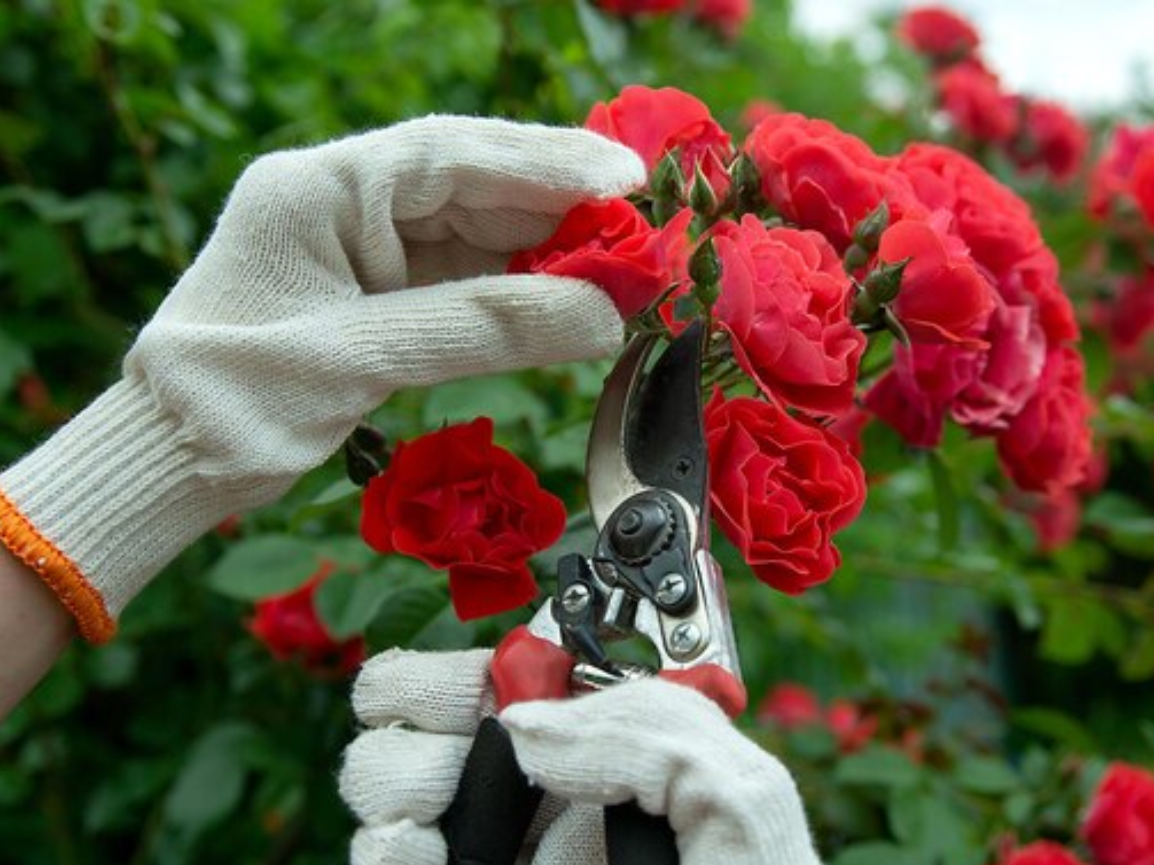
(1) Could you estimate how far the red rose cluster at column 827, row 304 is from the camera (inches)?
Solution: 24.6
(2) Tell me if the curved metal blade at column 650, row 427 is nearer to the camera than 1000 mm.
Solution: Yes.
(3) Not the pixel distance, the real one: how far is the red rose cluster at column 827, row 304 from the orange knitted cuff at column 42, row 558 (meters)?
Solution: 0.231
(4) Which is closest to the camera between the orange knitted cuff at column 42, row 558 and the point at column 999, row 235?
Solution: orange knitted cuff at column 42, row 558
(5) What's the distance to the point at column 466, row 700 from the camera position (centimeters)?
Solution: 61.0
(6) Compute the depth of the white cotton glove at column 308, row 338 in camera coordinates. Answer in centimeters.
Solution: 61.3
